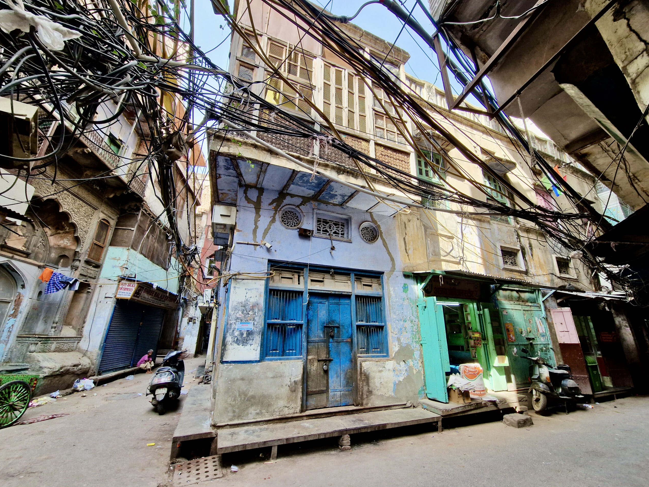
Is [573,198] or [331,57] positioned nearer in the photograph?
[573,198]

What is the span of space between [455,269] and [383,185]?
314 cm

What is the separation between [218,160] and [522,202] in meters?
12.4

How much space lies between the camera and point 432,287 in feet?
23.5

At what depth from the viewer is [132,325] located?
12245 millimetres

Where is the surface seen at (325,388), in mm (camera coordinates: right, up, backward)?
(32, -2973, -5508)

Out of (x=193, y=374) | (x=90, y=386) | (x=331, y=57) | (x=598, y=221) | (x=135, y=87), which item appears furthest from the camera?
(x=193, y=374)

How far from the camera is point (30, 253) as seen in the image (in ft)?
26.6

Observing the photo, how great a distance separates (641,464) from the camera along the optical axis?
3.86 m

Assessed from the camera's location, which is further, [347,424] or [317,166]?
[317,166]

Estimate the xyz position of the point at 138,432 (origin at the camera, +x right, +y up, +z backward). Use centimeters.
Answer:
(-358, -365, -520)

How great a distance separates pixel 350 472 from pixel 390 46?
10706 millimetres

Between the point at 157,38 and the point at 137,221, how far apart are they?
33.2 feet

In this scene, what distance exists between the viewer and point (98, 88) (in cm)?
254

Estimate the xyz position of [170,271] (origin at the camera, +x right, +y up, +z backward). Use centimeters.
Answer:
(-953, -174, -1665)

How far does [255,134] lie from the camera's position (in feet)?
18.6

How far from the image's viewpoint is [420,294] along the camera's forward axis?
673 cm

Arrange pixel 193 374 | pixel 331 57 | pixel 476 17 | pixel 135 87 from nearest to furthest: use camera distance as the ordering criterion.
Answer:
pixel 135 87 < pixel 476 17 < pixel 331 57 < pixel 193 374

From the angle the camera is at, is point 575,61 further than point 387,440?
No

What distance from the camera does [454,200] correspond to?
449 centimetres

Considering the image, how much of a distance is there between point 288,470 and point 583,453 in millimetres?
4653

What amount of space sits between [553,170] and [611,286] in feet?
35.6

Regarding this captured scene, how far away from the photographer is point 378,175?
6.03m
